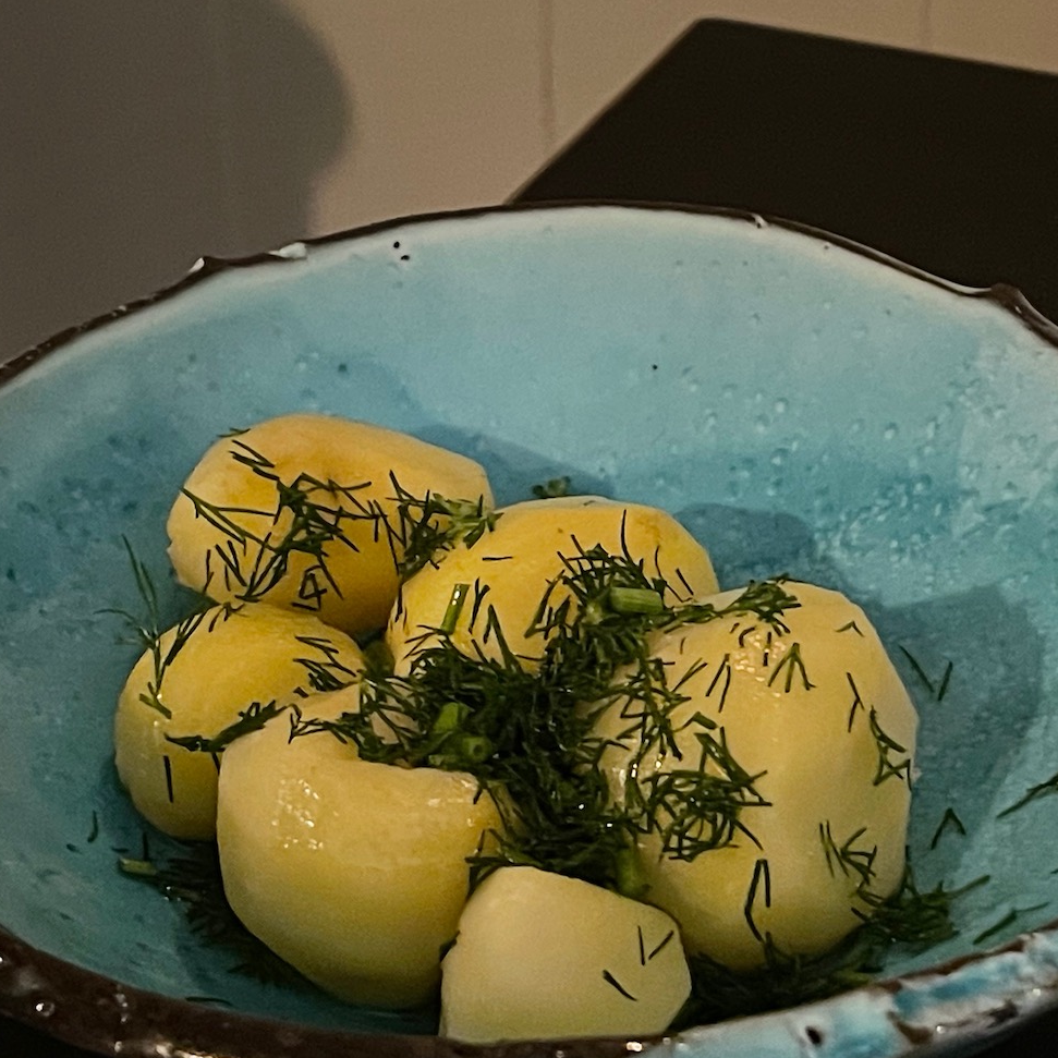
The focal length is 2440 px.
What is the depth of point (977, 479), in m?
0.401
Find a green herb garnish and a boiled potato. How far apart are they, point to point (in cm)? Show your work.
Green herb garnish: pixel (1057, 781), depth ≈ 35.1 cm
Boiled potato: pixel (802, 765), depth ≈ 32.6 cm
Difference across the image ≈ 4.0 cm
Depth difference = 35.1 − 32.6 = 2.5 cm
Straight-line distance = √(difference across the image² + depth difference²) = √(4.0² + 2.5²) = 4.7 cm
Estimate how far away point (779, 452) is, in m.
0.420
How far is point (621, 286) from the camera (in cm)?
42.7
